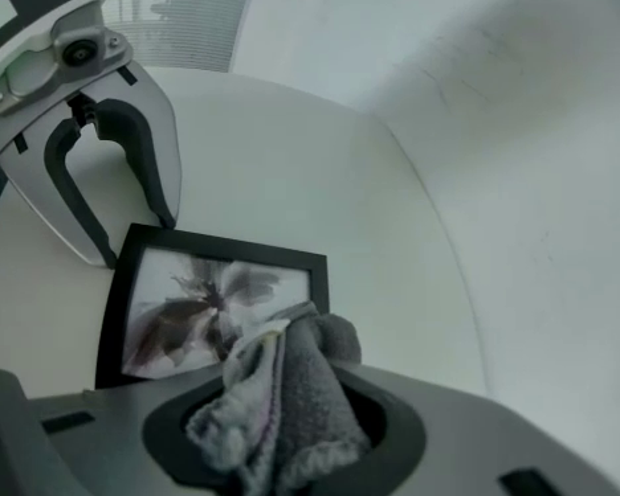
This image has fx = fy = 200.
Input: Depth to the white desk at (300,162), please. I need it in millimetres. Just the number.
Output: 224
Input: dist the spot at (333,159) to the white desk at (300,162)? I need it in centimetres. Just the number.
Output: 5.6
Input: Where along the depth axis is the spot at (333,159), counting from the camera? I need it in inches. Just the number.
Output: 10.1
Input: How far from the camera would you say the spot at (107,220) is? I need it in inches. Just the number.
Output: 4.2
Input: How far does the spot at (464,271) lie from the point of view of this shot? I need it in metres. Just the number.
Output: 0.300
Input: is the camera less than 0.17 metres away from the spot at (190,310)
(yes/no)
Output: yes
